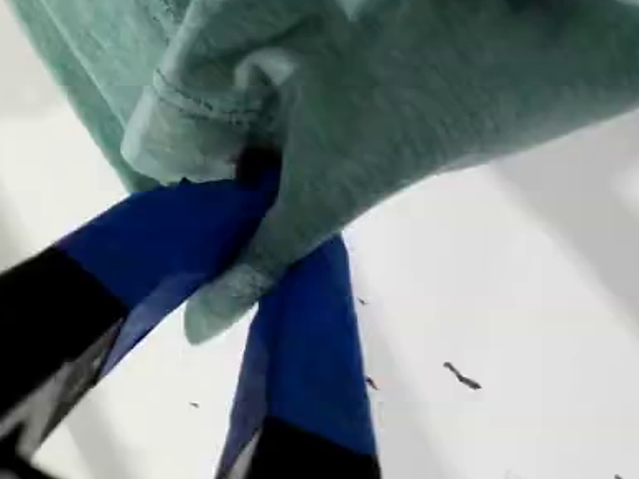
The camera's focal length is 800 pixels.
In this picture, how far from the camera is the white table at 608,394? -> 20.3 cm
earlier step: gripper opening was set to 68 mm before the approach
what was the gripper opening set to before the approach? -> the gripper opening was set to 68 mm.
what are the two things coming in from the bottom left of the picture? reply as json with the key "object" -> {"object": "gripper fingers"}
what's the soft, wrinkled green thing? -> a piece of fabric, maybe clothing
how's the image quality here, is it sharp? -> it's fairly soft and a bit blurry, especially toward the edges.
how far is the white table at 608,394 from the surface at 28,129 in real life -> 21.4 cm
